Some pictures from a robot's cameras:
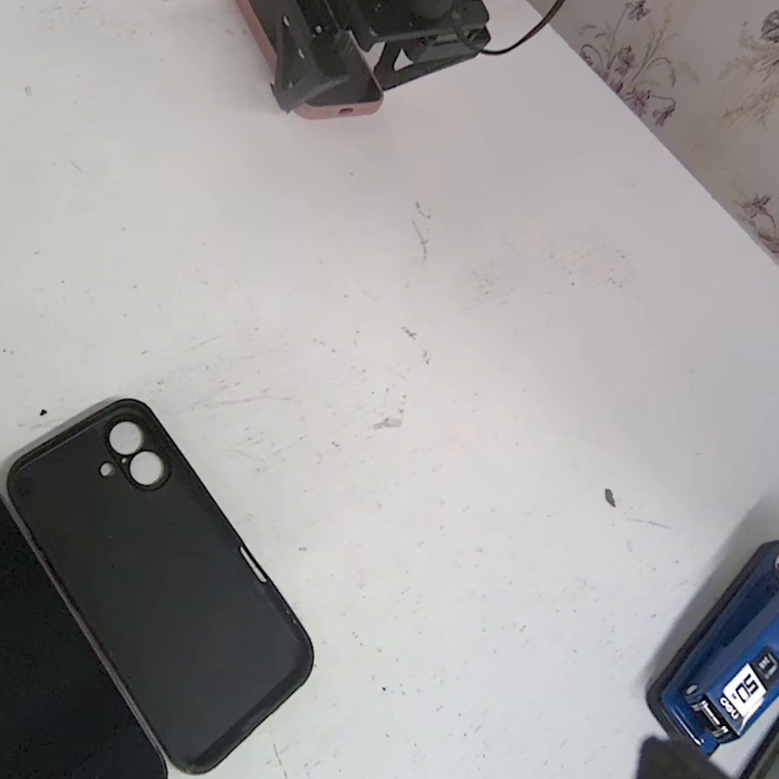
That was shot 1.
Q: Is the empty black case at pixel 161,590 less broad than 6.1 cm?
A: No.
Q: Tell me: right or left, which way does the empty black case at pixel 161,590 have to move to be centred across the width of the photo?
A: right
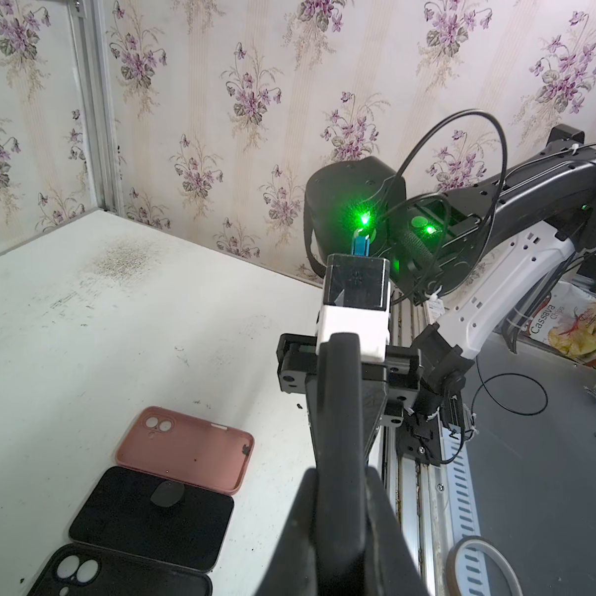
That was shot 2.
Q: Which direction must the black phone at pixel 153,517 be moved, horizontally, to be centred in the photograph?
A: right
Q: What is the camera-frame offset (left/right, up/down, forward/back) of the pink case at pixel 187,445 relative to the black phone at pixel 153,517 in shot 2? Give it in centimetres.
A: right by 0.5 / up by 4.2 / forward by 6.9
